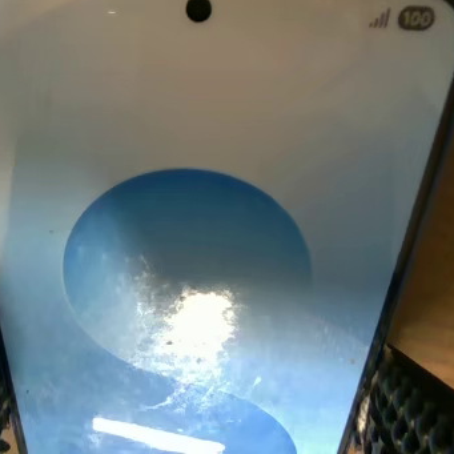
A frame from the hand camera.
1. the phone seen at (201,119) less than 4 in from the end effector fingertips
Yep.
